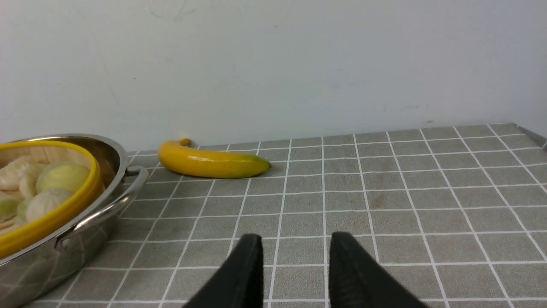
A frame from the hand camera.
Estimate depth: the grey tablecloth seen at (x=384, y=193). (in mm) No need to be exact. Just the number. 410
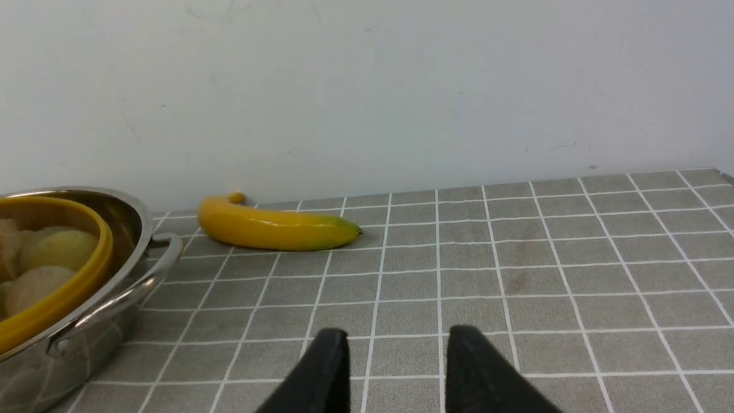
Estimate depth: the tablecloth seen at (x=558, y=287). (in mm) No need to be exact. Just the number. 386
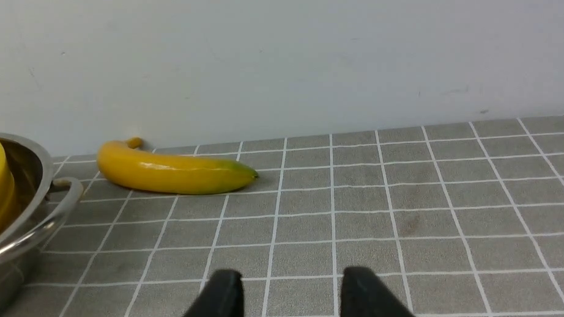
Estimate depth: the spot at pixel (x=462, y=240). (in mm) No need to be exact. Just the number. 380
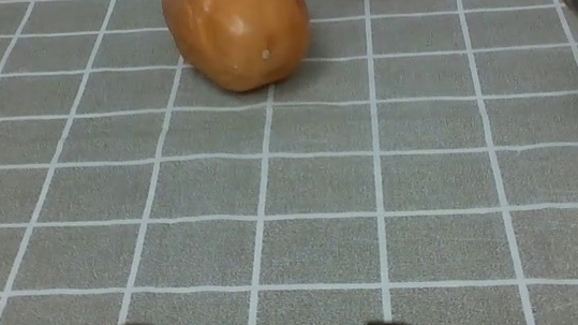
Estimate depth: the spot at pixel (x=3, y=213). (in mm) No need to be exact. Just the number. 376
